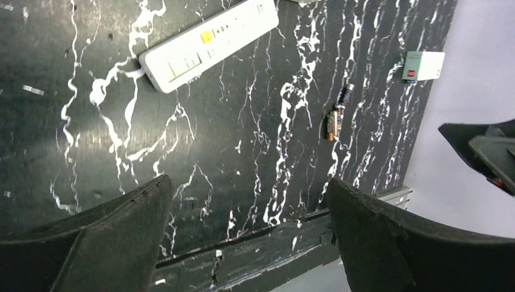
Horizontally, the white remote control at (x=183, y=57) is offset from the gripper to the left.
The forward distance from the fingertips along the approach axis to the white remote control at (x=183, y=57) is 12 cm.
